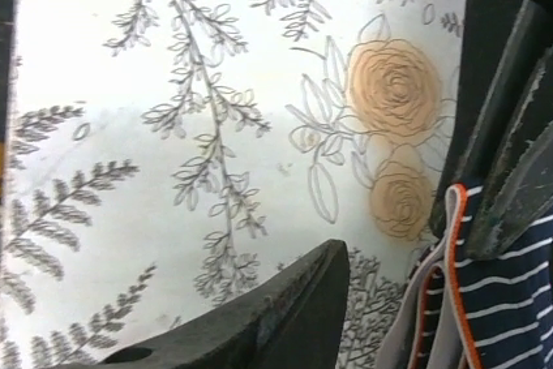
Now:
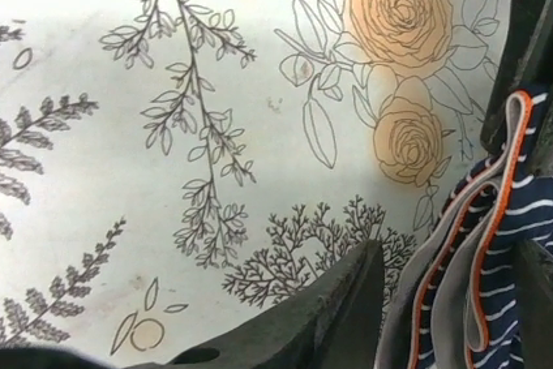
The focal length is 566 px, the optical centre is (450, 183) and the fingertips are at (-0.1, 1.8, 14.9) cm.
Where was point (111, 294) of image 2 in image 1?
[140, 329]
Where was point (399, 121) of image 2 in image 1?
[393, 183]
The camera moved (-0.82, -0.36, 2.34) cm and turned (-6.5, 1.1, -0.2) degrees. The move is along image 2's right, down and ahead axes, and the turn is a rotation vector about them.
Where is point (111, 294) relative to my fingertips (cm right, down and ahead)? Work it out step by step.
Match in image 1: (140, 329)
Lens distortion: small
With the camera's turn undone = (140, 329) rotated by (6.5, -1.1, 0.2) degrees = (132, 262)
Parallax in y = 262 − 294 = -32 px
Pixels from centre = 262 − 183 = 79 px
Depth = (focal length × move down − pixels from centre × move ahead) / parallax = (566 × (-0.36) − 79 × 2.34) / (-32) = (-203.76 − 184.86) / (-32) = -388.62 / (-32) = 12.1 cm
Right of the camera = (x − centre x) × depth / focal length = (111 − 450) × 12.1 / 566 = -7.2 cm
Down from the camera = (y − centre y) × depth / focal length = (294 − 183) × 12.1 / 566 = 2.4 cm
From the fingertips = (right, down, depth) − fingertips = (-7.2, 2.4, 12.1) − (-0.1, 1.8, 14.9) = (-7.1, 0.6, -2.8) cm
Between the fingers? no
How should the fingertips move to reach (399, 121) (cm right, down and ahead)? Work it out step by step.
Match in image 1: (393, 183)
Lens distortion: small
With the camera's turn undone = (393, 183) rotated by (6.5, -1.1, 0.2) degrees = (382, 118)
Parallax in x = 382 − 399 = -17 px
Pixels from centre = 382 − 450 = -68 px
Depth = (focal length × move right − pixels from centre × move ahead) / parallax = (566 × (-0.82) − (-68) × 2.34) / (-17) = (-464.12 − (-159.12)) / (-17) = -305 / (-17) = 17.9 cm
Right of the camera = (x − centre x) × depth / focal length = (399 − 450) × 17.9 / 566 = -1.6 cm
Down from the camera = (y − centre y) × depth / focal length = (121 − 183) × 17.9 / 566 = -2.0 cm
From the fingertips = (right, down, depth) − fingertips = (-1.6, -2.0, 17.9) − (-0.1, 1.8, 14.9) = (-1.5, -3.8, 3.0) cm
Between the fingers? no
